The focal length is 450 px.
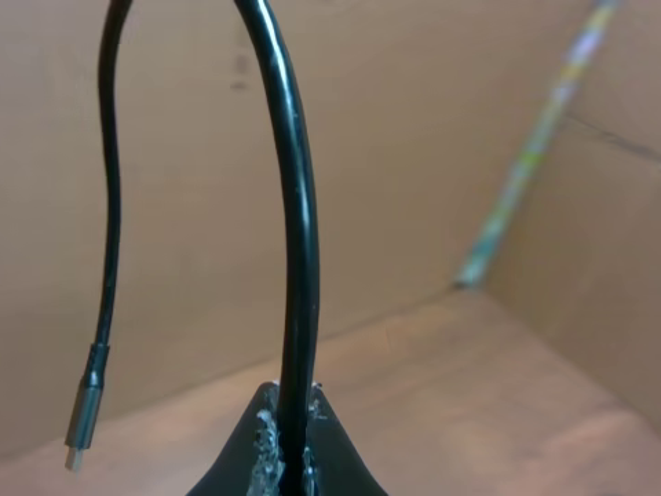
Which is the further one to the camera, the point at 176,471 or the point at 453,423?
the point at 453,423

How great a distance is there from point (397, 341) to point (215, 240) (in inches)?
19.99

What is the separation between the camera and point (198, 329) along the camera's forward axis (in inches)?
27.05

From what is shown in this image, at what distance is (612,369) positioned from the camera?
3.033 feet

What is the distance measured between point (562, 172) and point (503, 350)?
0.391m

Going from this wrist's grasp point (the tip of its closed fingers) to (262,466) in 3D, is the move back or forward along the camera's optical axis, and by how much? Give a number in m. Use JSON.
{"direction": "back", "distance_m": 0.034}

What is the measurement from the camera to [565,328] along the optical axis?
990mm

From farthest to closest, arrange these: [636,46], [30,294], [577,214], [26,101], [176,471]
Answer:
[577,214] > [636,46] > [176,471] > [30,294] > [26,101]

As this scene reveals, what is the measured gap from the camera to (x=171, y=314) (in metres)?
0.637

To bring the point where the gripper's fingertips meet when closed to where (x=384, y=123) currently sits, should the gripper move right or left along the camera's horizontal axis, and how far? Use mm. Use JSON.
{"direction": "right", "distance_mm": 86}

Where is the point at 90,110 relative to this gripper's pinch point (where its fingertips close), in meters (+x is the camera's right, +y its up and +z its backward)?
(-0.230, 0.170, -0.330)

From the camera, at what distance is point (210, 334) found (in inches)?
27.88

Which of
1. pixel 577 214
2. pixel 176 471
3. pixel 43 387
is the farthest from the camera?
pixel 577 214

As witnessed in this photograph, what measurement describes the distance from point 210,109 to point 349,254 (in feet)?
1.264

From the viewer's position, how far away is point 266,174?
0.594 metres

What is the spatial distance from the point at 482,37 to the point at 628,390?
0.725 metres

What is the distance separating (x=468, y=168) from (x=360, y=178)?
26.7cm

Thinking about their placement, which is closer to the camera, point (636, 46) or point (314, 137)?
point (314, 137)

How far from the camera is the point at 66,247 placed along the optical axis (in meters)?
0.486

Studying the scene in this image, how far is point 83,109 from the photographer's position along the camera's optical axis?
0.420m

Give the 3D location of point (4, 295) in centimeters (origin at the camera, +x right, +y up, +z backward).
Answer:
(-36.8, -5.4, -47.5)

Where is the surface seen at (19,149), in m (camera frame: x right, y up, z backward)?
(-0.299, 0.095, -0.406)

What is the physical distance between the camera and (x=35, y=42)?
370 mm

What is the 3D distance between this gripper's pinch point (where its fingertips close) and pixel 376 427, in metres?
0.740

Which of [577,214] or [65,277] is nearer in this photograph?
[65,277]

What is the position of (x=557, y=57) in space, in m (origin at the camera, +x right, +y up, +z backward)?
(0.398, 0.337, -0.816)

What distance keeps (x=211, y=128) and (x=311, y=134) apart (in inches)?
5.68
